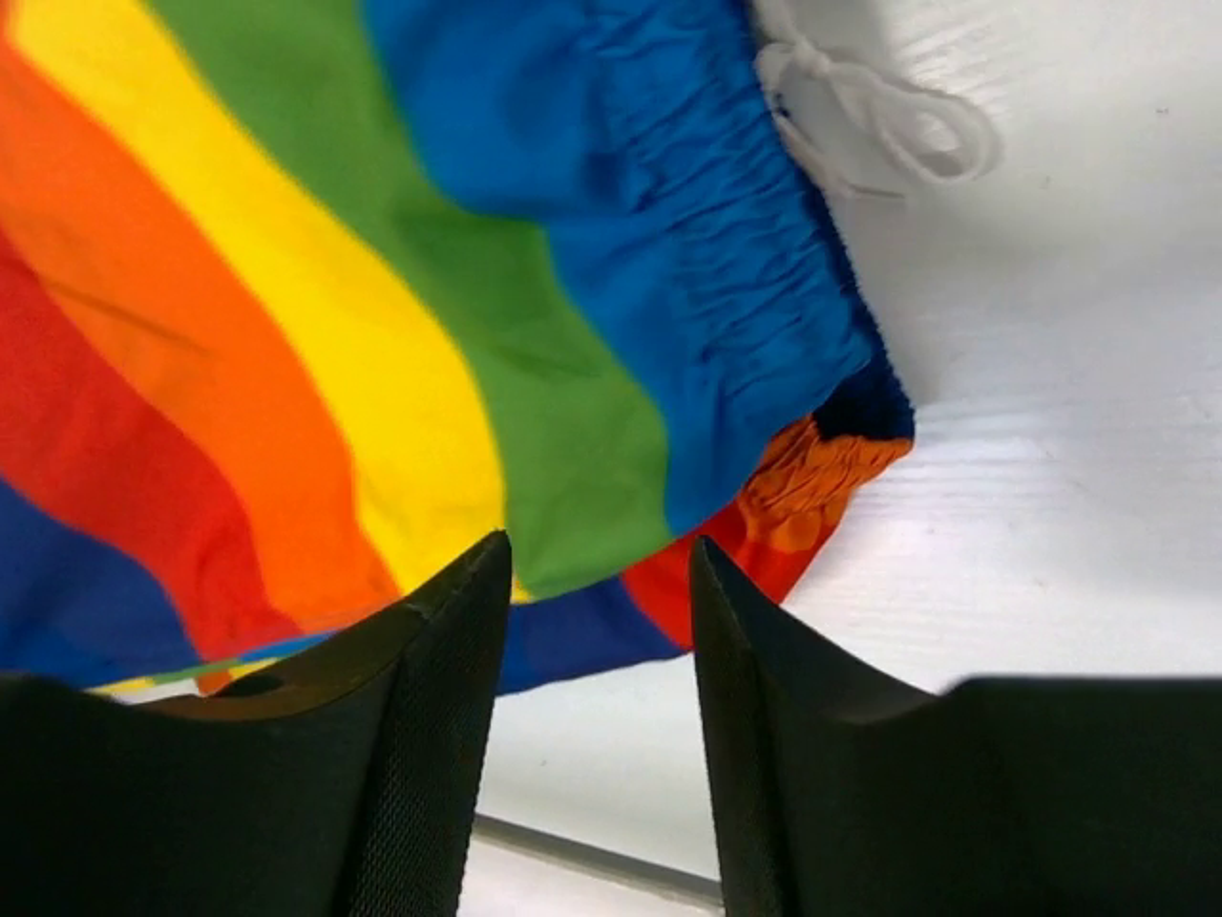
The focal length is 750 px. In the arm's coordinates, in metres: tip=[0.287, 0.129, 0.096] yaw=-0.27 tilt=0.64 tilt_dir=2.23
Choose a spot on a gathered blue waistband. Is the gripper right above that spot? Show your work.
Gathered blue waistband: pixel (745, 287)
Going straight down, the gripper lands at: (694, 460)
Error right in the picture ≈ 0.008 m
Error up in the picture ≈ 0.043 m
Picture right, in the arm's axes = (cos(yaw), sin(yaw)) = (cos(-0.27), sin(-0.27)) = (0.964, -0.267)
Picture up, in the arm's axes = (-sin(yaw), cos(yaw)) = (0.267, 0.964)
Move = error right * picture right + error up * picture up = 0.008 * (0.964, -0.267) + 0.043 * (0.267, 0.964) = (0.019, 0.039) m
New position = tip + move = (0.287, 0.129) + (0.019, 0.039) = (0.306, 0.168) m
Length of the move = sqrt(0.019^2 + 0.039^2) = 0.043 m
Lined up (within 0.02 m)? 0.043 >= 0.02, so no
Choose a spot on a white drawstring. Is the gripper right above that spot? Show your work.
White drawstring: pixel (883, 119)
Going straight down, the gripper lands at: (694, 460)
Error right in the picture ≈ 0.023 m
Error up in the picture ≈ 0.074 m
Picture right, in the arm's axes = (cos(yaw), sin(yaw)) = (cos(-0.27), sin(-0.27)) = (0.964, -0.267)
Picture up, in the arm's axes = (-sin(yaw), cos(yaw)) = (0.267, 0.964)
Move = error right * picture right + error up * picture up = 0.023 * (0.964, -0.267) + 0.074 * (0.267, 0.964) = (0.042, 0.065) m
New position = tip + move = (0.287, 0.129) + (0.042, 0.065) = (0.329, 0.194) m
Length of the move = sqrt(0.042^2 + 0.065^2) = 0.077 m
Lined up (within 0.02 m)? 0.077 >= 0.02, so no
